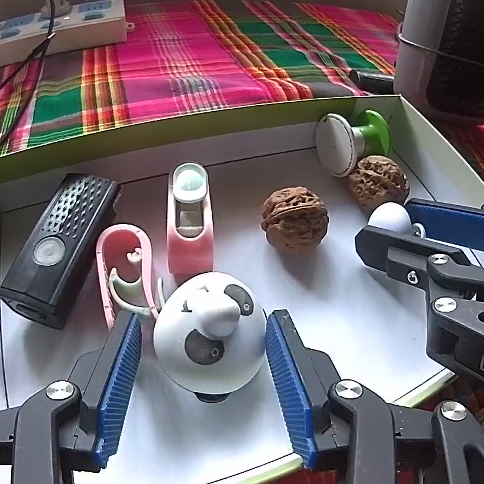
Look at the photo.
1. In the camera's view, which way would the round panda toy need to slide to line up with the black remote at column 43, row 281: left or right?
Left
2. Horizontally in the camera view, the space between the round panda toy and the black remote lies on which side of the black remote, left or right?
Right
